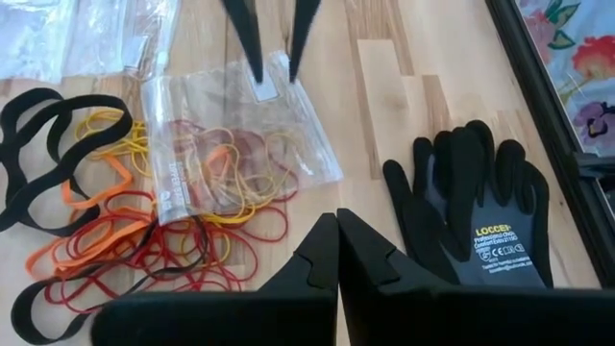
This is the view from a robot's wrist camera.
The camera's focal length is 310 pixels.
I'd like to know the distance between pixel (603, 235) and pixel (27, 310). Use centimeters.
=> It's about 48.0 centimeters.
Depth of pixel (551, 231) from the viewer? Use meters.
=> Looks like 0.292 meters.
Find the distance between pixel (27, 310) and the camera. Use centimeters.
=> It's about 23.0 centimeters away.
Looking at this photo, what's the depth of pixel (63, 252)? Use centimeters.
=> About 24.8 centimeters.
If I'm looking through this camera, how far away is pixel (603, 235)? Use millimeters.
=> Somewhere near 277 millimeters.
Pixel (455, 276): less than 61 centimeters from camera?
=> Yes
